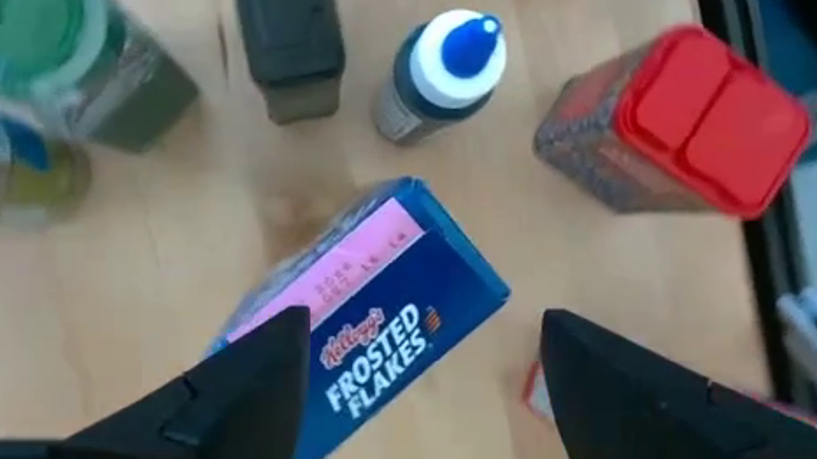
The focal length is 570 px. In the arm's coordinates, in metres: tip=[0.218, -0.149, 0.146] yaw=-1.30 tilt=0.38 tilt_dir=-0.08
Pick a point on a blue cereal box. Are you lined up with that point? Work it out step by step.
Blue cereal box: pixel (398, 288)
Going straight down, the gripper lands at: (396, 312)
Gap right in the picture ≈ 0.001 m
Gap up in the picture ≈ 0.006 m
Picture right, in the arm's axes = (cos(yaw), sin(yaw)) = (cos(-1.30), sin(-1.30)) = (0.267, -0.964)
Picture up, in the arm's axes = (-sin(yaw), cos(yaw)) = (0.964, 0.267)
Move = gap right × picture right + gap up × picture up = 0.001 × (0.267, -0.964) + 0.006 × (0.964, 0.267) = (0.006, 0.001) m
Goal = tip + move = (0.218, -0.149) + (0.006, 0.001) = (0.224, -0.148) m
Length of the move = √(0.006² + 0.001²) = 0.006 m
Lined up (within 0.02 m)? 0.006 < 0.02, so yes
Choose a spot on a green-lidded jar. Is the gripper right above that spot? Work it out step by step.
Green-lidded jar: pixel (34, 32)
Going straight down, the gripper lands at: (396, 312)
Gap right in the picture ≈ -0.091 m
Gap up in the picture ≈ 0.071 m
Picture right, in the arm's axes = (cos(yaw), sin(yaw)) = (cos(-1.30), sin(-1.30)) = (0.267, -0.964)
Picture up, in the arm's axes = (-sin(yaw), cos(yaw)) = (0.964, 0.267)
Move = gap right × picture right + gap up × picture up = -0.091 × (0.267, -0.964) + 0.071 × (0.964, 0.267) = (0.044, 0.107) m
Goal = tip + move = (0.218, -0.149) + (0.044, 0.107) = (0.262, -0.042) m
Length of the move = √(0.044² + 0.107²) = 0.116 m
Lined up (within 0.02 m)? 0.116 ≥ 0.02, so no
